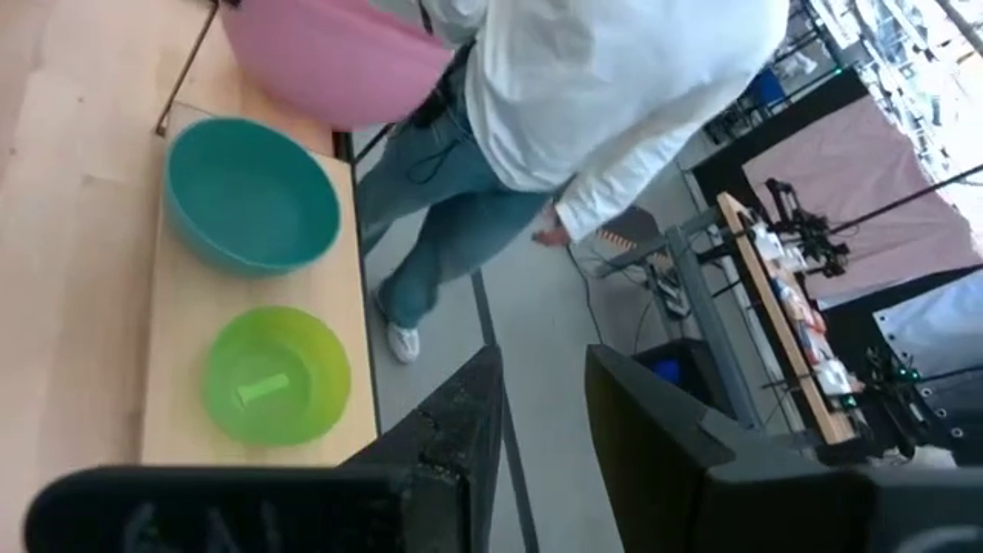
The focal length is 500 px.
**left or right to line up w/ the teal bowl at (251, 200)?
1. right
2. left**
2

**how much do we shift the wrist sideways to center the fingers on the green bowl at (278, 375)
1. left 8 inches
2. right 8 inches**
1

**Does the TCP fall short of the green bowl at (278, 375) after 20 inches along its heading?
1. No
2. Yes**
1

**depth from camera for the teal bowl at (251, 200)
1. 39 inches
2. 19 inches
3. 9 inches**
2

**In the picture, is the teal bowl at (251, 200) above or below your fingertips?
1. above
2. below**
1

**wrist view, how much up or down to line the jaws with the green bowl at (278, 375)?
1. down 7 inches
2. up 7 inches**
1

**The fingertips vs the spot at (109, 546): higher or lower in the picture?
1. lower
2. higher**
2

